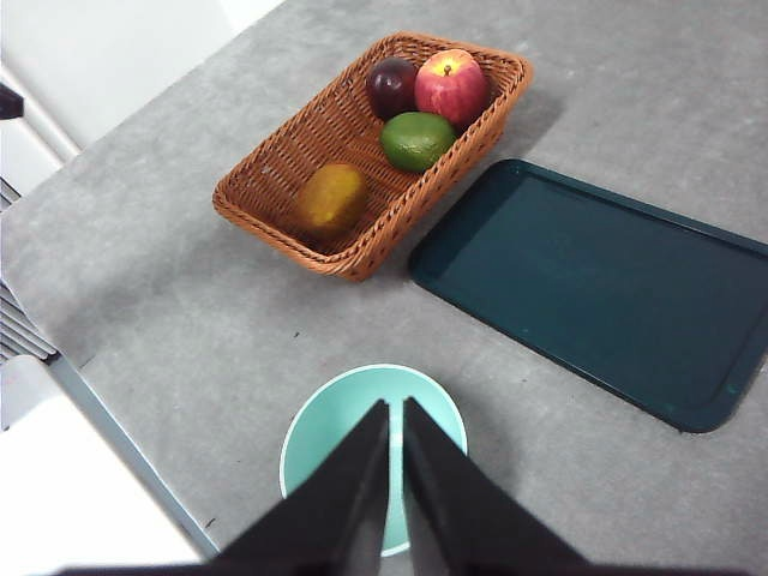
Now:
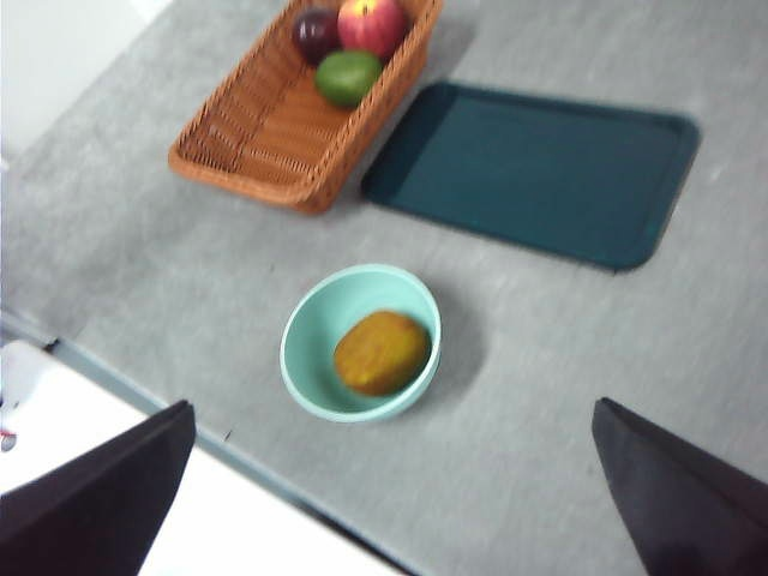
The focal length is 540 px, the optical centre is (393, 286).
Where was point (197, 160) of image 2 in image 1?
[243, 200]
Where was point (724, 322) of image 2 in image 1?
out of view
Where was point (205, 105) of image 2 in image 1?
[264, 143]
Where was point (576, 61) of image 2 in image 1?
[671, 163]
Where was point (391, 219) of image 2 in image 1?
[434, 304]
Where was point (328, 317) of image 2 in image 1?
[344, 410]
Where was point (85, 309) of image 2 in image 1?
[100, 335]
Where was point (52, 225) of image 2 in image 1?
[89, 235]
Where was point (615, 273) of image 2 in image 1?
[680, 432]
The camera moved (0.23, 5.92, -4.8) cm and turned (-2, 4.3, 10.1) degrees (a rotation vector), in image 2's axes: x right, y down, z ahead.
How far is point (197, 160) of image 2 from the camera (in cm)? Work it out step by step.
Match in image 1: (243, 200)
Lens distortion: small
Without the rotation = (243, 200) rotated by (2, -4.3, -10.1) degrees = (183, 210)
Shift in y = 210 − 160 = 50 px
Pixels from centre = 210 − 286 = -76 px
Depth = (focal length × move down − pixels from centre × move ahead) ÷ shift = (540 × 5.92 − (-76) × (-4.8)) ÷ 50 = (3196.8 − 364.8) ÷ 50 = 2832 ÷ 50 = 56.6 cm
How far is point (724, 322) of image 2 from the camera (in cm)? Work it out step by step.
Match in image 1: out of view, so can't triangulate
Estimated depth ≈ 37.1 cm
